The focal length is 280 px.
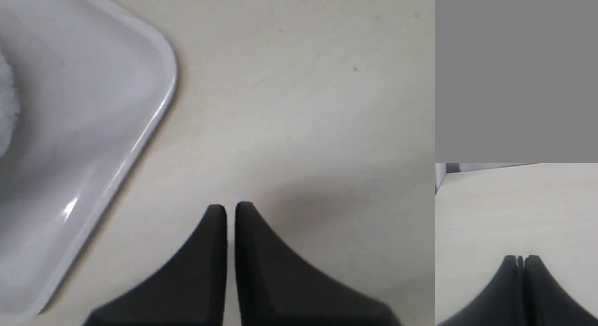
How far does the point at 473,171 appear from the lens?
670 mm

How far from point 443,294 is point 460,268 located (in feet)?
0.157

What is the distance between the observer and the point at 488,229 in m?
0.476

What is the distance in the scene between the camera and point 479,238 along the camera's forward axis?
460mm

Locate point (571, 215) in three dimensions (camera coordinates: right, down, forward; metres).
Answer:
(0.093, -0.050, 0.465)

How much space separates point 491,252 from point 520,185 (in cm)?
21.3

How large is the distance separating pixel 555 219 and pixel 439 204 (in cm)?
25.2

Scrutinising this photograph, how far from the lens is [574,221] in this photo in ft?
1.475

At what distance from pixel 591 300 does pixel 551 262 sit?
0.083 m

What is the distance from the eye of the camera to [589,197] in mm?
499

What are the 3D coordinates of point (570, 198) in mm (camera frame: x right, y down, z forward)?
(100, -86, 506)

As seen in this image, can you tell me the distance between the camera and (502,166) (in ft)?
2.160

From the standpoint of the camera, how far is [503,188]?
1.901 ft

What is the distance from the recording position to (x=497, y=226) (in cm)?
47.7

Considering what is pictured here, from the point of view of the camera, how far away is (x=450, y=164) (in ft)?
2.192

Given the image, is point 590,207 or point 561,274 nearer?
point 561,274

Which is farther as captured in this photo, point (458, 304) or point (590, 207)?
point (590, 207)

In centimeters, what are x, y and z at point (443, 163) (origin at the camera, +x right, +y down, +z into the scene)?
(-17.2, -19.1, 64.2)

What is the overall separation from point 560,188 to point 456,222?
21.5cm

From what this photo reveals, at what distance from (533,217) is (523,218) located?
0.018m
